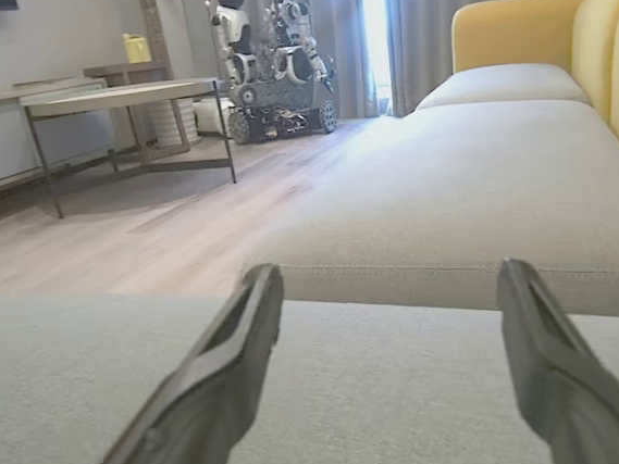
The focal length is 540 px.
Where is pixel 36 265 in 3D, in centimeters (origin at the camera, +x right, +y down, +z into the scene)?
(-86.6, 10.9, 183.7)

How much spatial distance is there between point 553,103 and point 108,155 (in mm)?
2524

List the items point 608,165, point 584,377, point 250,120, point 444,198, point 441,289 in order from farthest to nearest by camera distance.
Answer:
point 250,120 → point 608,165 → point 444,198 → point 441,289 → point 584,377

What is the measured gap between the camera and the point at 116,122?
2993 millimetres

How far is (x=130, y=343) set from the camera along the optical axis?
436mm

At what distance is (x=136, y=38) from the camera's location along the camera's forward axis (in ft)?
10.480

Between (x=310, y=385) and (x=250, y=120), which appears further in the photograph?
(x=250, y=120)

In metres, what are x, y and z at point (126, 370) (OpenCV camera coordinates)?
(-0.128, 0.098, 0.397)

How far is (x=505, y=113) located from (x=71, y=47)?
2.724m

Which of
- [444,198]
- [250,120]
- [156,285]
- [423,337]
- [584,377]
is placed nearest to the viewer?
[584,377]

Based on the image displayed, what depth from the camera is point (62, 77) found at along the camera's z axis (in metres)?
3.138

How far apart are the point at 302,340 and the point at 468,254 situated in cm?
26.6

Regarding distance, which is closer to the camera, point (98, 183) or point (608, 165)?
point (608, 165)

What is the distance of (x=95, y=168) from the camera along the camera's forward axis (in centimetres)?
319.5

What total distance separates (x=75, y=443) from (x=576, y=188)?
0.644 m

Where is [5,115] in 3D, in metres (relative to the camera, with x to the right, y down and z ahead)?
(-1.297, -0.502, 2.485)

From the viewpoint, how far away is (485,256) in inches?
22.59

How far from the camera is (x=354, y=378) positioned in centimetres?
33.4

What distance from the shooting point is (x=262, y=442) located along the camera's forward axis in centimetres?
29.3

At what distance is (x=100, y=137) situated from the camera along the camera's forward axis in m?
2.852

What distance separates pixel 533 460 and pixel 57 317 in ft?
1.438

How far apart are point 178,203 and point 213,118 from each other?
162.6 centimetres
